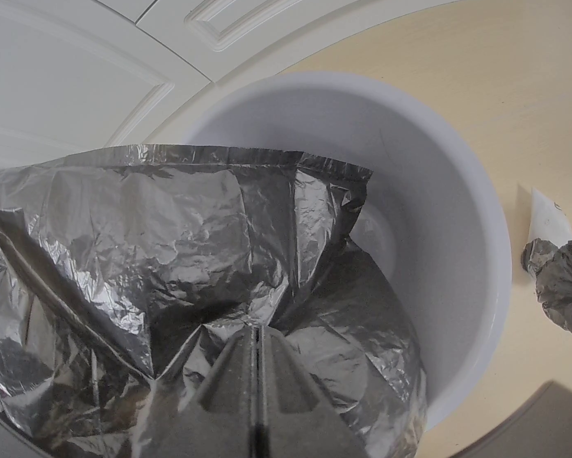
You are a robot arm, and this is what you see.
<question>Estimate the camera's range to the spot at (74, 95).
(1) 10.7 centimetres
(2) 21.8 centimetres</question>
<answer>(2)</answer>
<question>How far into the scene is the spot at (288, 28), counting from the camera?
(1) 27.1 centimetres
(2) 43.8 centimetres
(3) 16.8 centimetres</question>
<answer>(1)</answer>
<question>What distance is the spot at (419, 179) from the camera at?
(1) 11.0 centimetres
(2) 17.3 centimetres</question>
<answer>(1)</answer>
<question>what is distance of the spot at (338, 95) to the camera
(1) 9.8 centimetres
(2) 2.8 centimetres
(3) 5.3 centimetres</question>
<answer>(1)</answer>
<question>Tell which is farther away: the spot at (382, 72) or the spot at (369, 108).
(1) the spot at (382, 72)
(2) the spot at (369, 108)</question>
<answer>(1)</answer>
